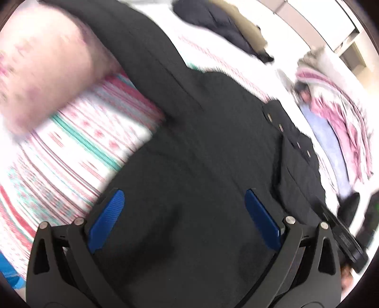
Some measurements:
the bed at (78, 147) observed depth: 16.4 centimetres.
deeper of point (86, 98) and point (69, 185): Point (86, 98).
point (175, 87) vs point (90, 226) farther: Point (175, 87).
depth order point (206, 122) vs point (192, 216) - farther: Point (206, 122).
distance from camera to point (179, 231): 15.0 centimetres.
straight-line distance point (175, 87) to the bed at (78, 147): 15.7 centimetres.
